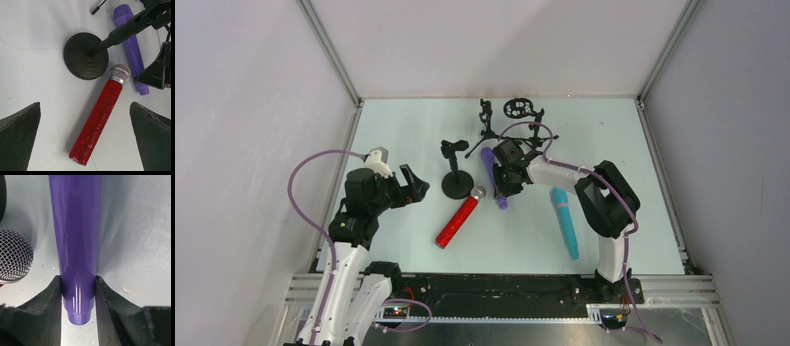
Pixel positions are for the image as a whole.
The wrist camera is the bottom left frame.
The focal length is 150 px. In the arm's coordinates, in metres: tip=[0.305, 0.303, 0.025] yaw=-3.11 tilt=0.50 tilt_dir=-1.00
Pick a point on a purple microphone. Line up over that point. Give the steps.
Purple microphone: at (78, 228)
Spot straight below the gripper: (79, 278)
Gap right in the picture ~ 0.007 m
Gap up in the picture ~ 0.057 m
Picture right, in the arm's axes = (cos(yaw), sin(yaw)) = (cos(-3.11), sin(-3.11)) = (-1.000, -0.032)
Picture up, in the arm's axes = (-sin(yaw), cos(yaw)) = (0.032, -1.000)
Move = gap right * picture right + gap up * picture up = 0.007 * (-1.000, -0.032) + 0.057 * (0.032, -1.000) = (-0.005, -0.057) m
Goal = tip + move = (0.305, 0.303) + (-0.005, -0.057) = (0.300, 0.246) m
Distance to move = sqrt((-0.005)**2 + (-0.057)**2) = 0.057 m
Lined up before moving (within 0.02 m)? 0.057 >= 0.02, so no
